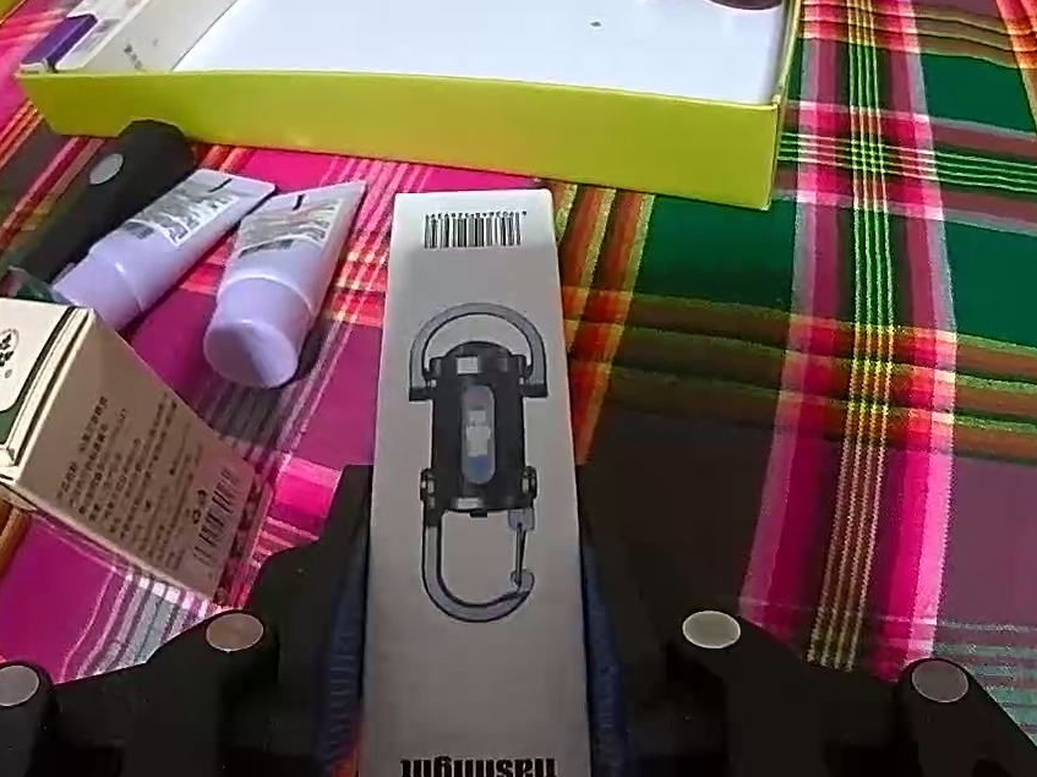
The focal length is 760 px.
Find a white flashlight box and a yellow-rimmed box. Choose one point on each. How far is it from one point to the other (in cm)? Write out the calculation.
White flashlight box: pixel (476, 700), depth ≈ 8.8 cm
Yellow-rimmed box: pixel (442, 15), depth ≈ 25.9 cm
Gap across the image ≈ 15.3 cm
Depth gap = 25.9 − 8.8 = 17.1 cm
Total distance = √(gap across the image² + depth gap²) = √(15.3² + 17.1²) = 22.9 cm
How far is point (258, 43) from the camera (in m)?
0.28
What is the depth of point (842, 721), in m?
0.07
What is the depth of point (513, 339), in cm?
12.0
